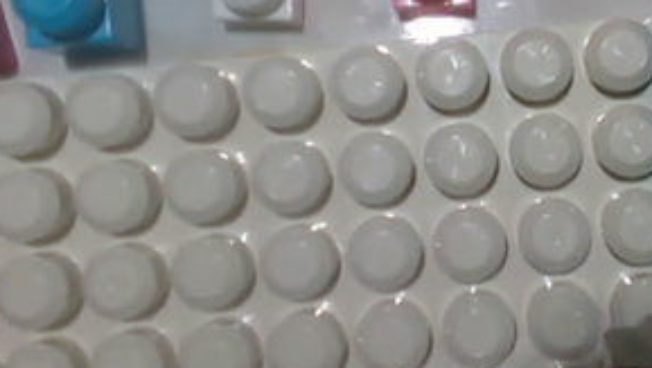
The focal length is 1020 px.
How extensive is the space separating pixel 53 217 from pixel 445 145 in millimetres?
145

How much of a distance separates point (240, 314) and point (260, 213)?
0.039 m

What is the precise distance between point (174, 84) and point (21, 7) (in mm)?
57

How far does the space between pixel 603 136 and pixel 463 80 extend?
0.182 ft

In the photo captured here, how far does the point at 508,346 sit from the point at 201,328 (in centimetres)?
11.3

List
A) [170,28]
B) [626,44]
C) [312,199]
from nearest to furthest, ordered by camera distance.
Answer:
[626,44]
[312,199]
[170,28]

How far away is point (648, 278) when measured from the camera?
0.370 metres

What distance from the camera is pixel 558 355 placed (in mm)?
375

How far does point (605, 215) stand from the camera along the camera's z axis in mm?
372

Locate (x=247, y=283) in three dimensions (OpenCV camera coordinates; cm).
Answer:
(-2.8, 3.7, 39.2)

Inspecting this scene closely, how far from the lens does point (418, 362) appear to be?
0.378m

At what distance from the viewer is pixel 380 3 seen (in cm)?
41.2

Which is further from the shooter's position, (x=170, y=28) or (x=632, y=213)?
(x=170, y=28)

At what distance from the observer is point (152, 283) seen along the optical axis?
1.284 ft

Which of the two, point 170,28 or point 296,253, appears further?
point 170,28

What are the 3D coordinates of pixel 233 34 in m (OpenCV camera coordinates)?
(-0.037, -0.060, 0.422)

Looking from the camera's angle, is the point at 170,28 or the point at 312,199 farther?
the point at 170,28

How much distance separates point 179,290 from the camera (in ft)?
1.273

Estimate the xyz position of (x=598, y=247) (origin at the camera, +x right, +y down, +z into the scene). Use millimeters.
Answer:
(102, 24, 376)

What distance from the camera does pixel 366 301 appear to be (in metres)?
0.390

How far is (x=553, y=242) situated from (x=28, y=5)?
0.668ft

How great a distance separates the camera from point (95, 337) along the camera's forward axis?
0.405 m

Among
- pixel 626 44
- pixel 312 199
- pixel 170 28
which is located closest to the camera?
pixel 626 44
